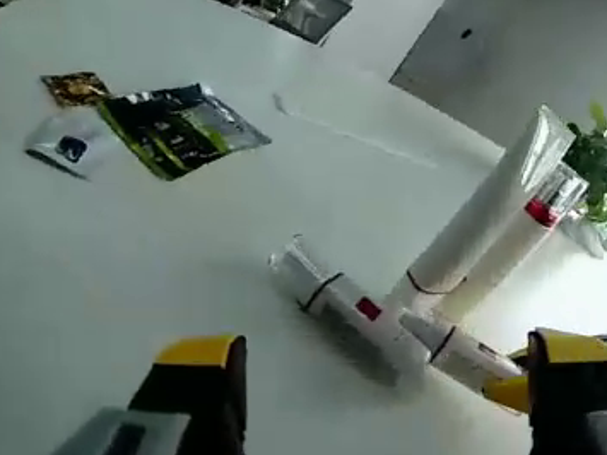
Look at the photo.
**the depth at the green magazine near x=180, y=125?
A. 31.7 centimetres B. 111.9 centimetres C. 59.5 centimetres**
A

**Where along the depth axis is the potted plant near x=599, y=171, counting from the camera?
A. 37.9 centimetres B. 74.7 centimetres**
B

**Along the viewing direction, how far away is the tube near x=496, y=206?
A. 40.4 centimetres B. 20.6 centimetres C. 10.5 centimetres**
B

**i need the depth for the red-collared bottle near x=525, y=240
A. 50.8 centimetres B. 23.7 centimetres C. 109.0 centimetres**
B

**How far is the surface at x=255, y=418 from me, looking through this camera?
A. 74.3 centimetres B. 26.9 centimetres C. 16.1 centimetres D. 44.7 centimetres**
C

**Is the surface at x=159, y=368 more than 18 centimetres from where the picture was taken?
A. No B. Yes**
A

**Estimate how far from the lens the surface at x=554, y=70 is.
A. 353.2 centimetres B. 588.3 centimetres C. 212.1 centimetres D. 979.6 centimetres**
C

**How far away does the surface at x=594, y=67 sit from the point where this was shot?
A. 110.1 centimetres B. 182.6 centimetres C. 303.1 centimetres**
B

